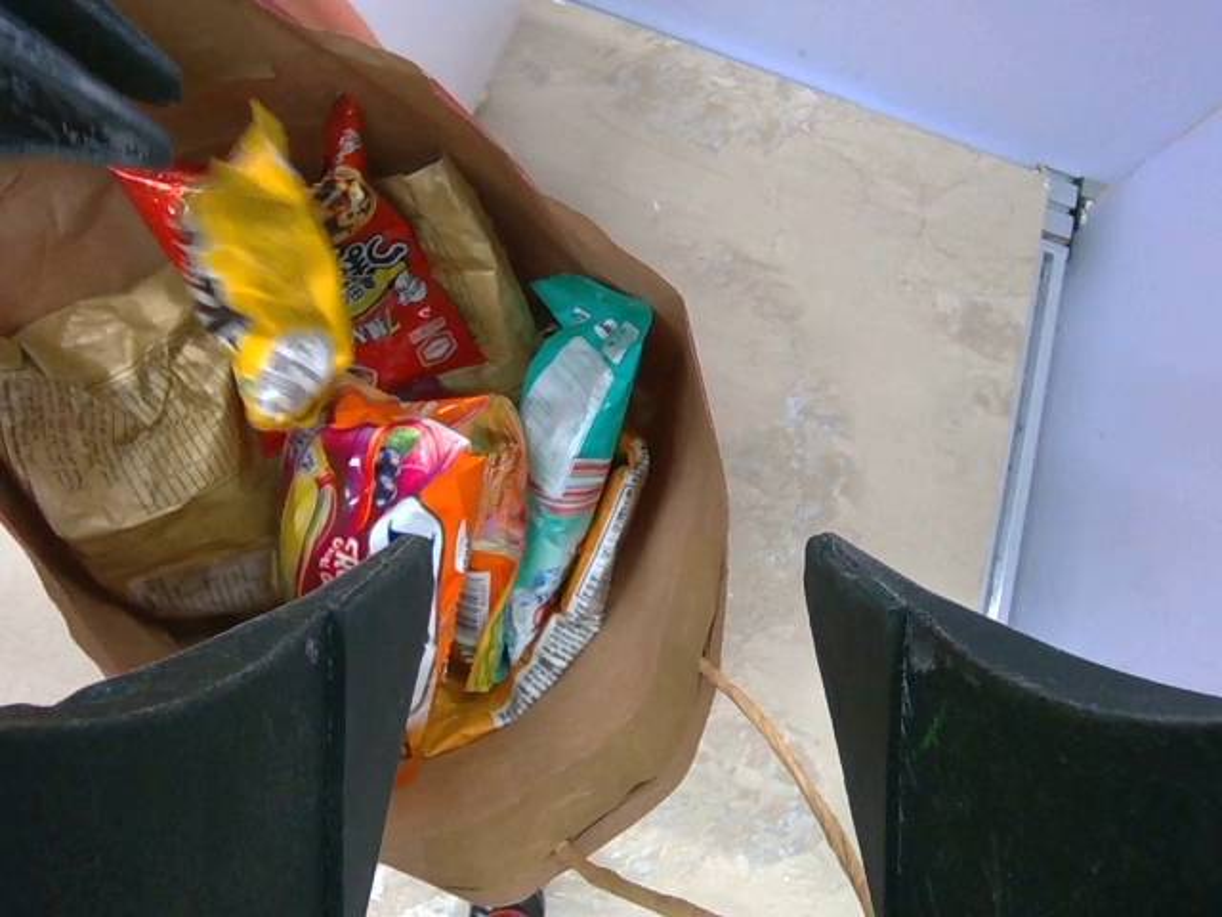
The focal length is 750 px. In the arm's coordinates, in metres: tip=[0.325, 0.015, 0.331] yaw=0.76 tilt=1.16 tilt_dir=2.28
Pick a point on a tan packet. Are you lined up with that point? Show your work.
Tan packet: pixel (125, 434)
Where the gripper would land if it went straight down: (573, 616)
Offset right in the picture ≈ -0.189 m
Offset up in the picture ≈ 0.072 m
Picture right, in the arm's axes = (cos(yaw), sin(yaw)) = (cos(0.76), sin(0.76)) = (0.725, 0.689)
Picture up, in the arm's axes = (-sin(yaw), cos(yaw)) = (-0.689, 0.725)
Move = offset right * picture right + offset up * picture up = -0.189 * (0.725, 0.689) + 0.072 * (-0.689, 0.725) = (-0.187, -0.078) m
Target = tip + move = (0.325, 0.015) + (-0.187, -0.078) = (0.138, -0.063) m
Length of the move = sqrt((-0.187)^2 + (-0.078)^2) = 0.203 m
Lined up (within 0.02 m)? 0.203 >= 0.02, so no
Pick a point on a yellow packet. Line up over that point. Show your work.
Yellow packet: pixel (270, 281)
Where the gripper would land if it went straight down: (573, 616)
Offset right in the picture ≈ -0.111 m
Offset up in the picture ≈ 0.107 m
Picture right, in the arm's axes = (cos(yaw), sin(yaw)) = (cos(0.76), sin(0.76)) = (0.725, 0.689)
Picture up, in the arm's axes = (-sin(yaw), cos(yaw)) = (-0.689, 0.725)
Move = offset right * picture right + offset up * picture up = -0.111 * (0.725, 0.689) + 0.107 * (-0.689, 0.725) = (-0.154, 0.001) m
Target = tip + move = (0.325, 0.015) + (-0.154, 0.001) = (0.171, 0.016) m
Length of the move = sqrt((-0.154)^2 + 0.001^2) = 0.154 m
Already lined up (within 0.02 m)? 0.154 >= 0.02, so no
